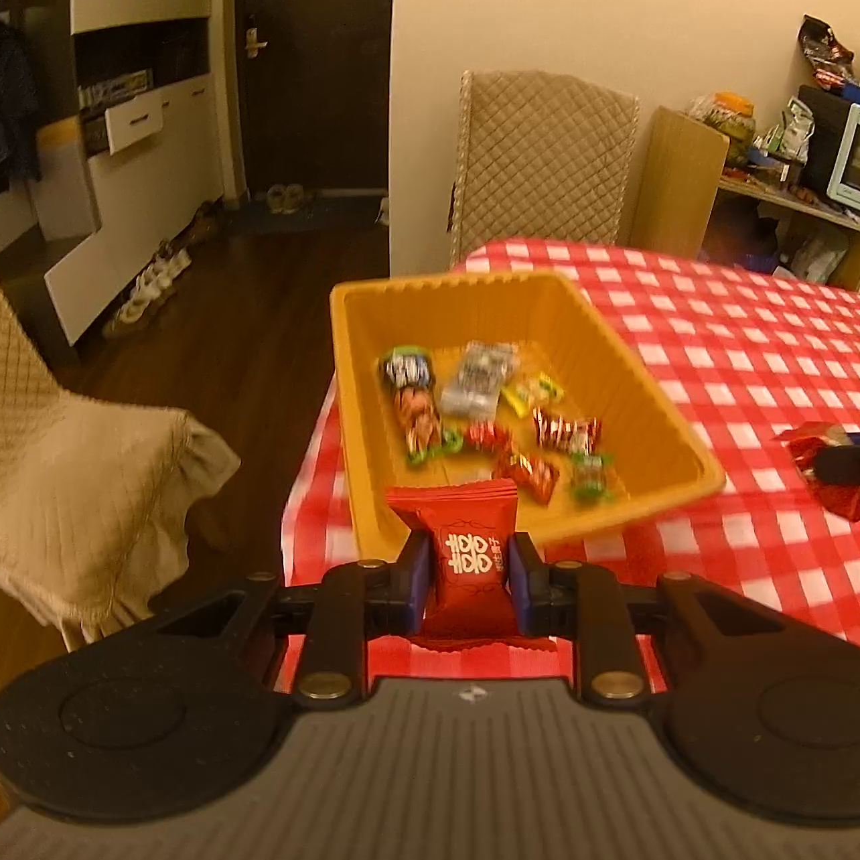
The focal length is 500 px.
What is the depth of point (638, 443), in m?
0.347
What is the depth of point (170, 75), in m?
1.814
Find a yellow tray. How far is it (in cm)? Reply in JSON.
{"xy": [661, 466], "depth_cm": 32.4}
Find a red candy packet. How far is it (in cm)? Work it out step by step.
Pixel: (471, 518)
Endpoints: (453, 486), (484, 643)
Size in pixels = √((484 - 453)² + (643 - 486)²) = 160 px
Physical size ≈ 4.9 cm
Depth = focal length · physical size / size in pixels = 500 · 4.9 / 160 = 15.3 cm
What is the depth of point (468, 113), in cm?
100.0
